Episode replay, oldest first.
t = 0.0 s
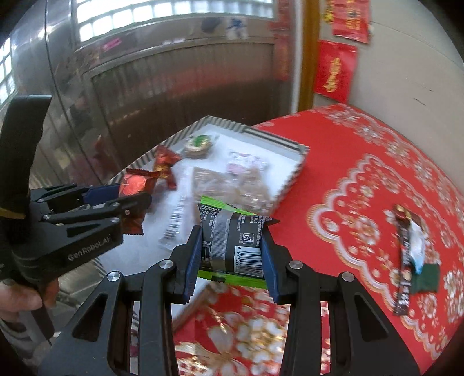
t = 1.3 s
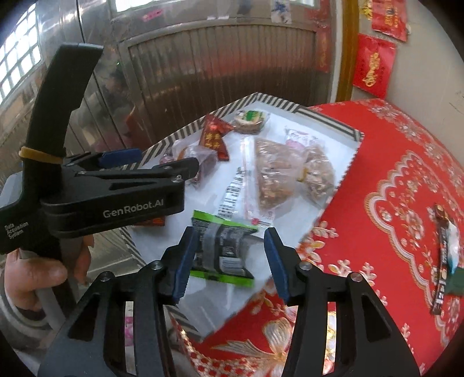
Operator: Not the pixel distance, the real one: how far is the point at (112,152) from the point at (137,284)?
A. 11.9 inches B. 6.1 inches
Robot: B
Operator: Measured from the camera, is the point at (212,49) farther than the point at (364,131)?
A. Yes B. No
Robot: A
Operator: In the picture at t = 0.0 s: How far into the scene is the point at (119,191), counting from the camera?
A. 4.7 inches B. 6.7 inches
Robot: B
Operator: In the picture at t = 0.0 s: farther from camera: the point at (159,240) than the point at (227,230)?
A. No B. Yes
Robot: B
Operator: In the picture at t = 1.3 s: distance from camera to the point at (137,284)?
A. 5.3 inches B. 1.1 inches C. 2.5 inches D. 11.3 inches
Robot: C
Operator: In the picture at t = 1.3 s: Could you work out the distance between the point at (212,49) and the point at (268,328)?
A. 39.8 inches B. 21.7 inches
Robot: B
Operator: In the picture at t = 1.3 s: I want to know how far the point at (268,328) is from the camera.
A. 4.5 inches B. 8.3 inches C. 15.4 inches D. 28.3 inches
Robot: A
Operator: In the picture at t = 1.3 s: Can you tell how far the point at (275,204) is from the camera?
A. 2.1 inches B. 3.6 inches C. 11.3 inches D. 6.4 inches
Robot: D
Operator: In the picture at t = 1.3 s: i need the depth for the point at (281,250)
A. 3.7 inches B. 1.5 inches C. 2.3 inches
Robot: A
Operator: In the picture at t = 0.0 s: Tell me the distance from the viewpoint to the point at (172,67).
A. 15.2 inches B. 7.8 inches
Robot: A
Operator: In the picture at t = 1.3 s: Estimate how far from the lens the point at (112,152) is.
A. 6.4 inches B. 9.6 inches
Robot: A
